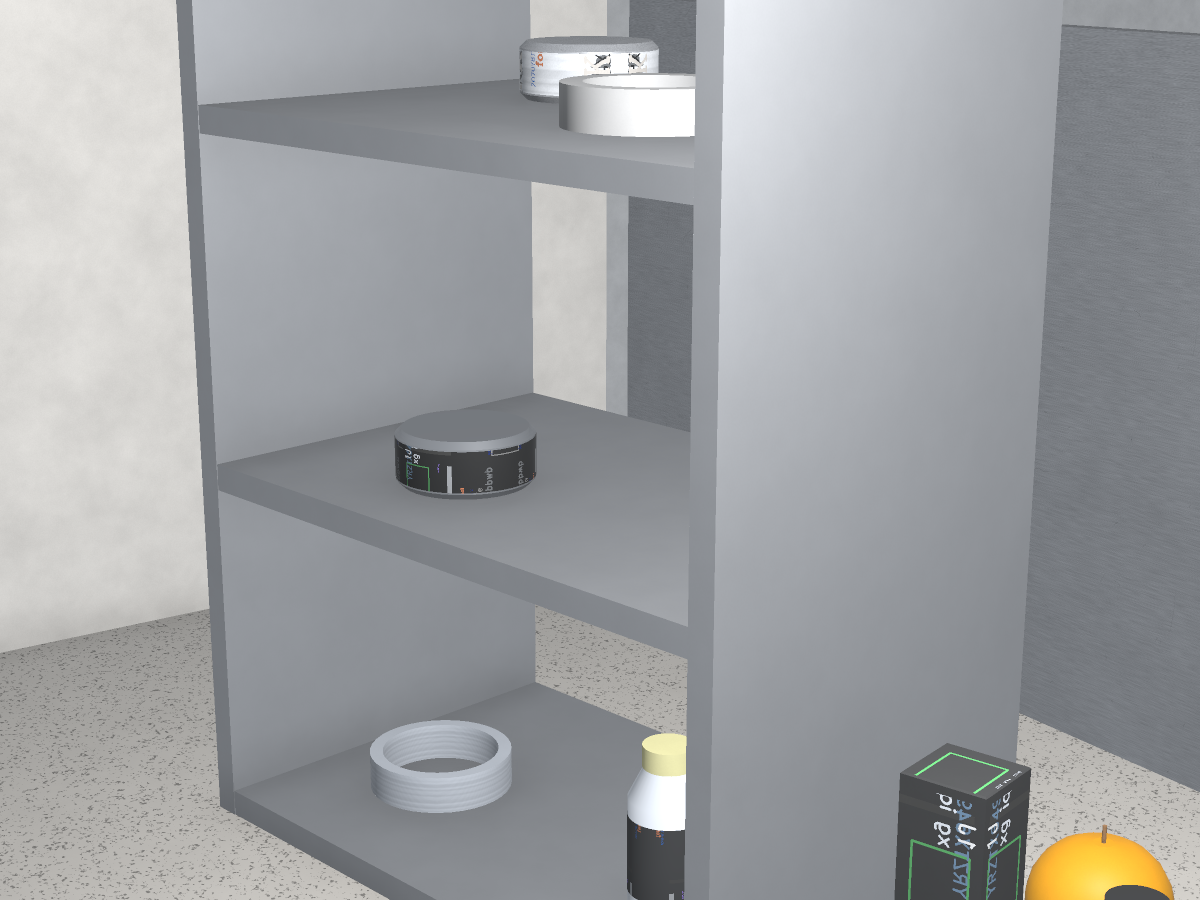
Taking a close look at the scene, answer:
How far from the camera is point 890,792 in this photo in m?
1.083

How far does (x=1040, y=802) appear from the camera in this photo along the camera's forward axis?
51.91 inches

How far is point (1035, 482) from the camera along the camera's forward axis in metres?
1.485

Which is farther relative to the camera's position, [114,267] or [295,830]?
[114,267]

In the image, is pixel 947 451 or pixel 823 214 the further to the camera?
pixel 947 451

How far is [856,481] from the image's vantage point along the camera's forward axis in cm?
100.6

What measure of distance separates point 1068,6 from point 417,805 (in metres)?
3.607

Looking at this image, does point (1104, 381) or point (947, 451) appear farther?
point (1104, 381)

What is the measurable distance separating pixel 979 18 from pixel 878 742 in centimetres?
38.3

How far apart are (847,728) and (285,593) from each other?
423 millimetres

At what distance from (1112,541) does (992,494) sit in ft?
1.213

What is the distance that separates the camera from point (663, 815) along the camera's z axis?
3.616 feet

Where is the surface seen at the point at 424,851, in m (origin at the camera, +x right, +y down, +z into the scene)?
(-0.107, 0.246, 1.214)

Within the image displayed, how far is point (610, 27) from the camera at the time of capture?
13.226 ft

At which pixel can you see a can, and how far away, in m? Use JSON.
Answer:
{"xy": [465, 454], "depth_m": 1.152}

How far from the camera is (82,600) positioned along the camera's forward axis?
160.9cm

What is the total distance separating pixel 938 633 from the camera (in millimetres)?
1086

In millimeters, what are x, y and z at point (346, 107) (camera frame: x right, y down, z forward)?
(-149, -201, 1163)
